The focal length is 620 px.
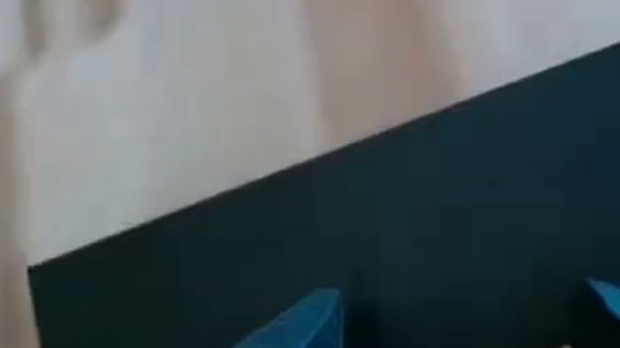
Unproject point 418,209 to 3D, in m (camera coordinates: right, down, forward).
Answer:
(0.021, 0.007, 0.119)

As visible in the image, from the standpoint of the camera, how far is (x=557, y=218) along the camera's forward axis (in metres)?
0.108

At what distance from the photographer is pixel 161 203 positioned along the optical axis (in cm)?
14.2

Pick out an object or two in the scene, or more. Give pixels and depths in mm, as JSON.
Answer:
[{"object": "flat black rail", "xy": [563, 194], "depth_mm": 109}]

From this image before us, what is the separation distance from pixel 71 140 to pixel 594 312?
0.121 m

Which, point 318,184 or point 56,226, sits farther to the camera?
point 56,226

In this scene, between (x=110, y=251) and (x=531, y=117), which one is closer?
(x=531, y=117)

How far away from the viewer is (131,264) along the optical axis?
13.9 centimetres

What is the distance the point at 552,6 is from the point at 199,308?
0.312 feet

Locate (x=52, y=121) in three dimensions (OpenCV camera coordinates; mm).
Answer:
(-59, -12, 157)

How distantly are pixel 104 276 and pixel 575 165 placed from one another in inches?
3.98

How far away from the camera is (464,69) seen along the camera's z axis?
0.125 metres

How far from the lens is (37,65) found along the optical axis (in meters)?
0.162

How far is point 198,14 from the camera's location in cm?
15.0

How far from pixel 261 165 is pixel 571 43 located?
6.9 cm

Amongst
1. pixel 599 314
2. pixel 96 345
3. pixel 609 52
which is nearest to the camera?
pixel 599 314

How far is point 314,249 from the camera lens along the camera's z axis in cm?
12.4

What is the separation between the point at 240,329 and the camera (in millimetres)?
127
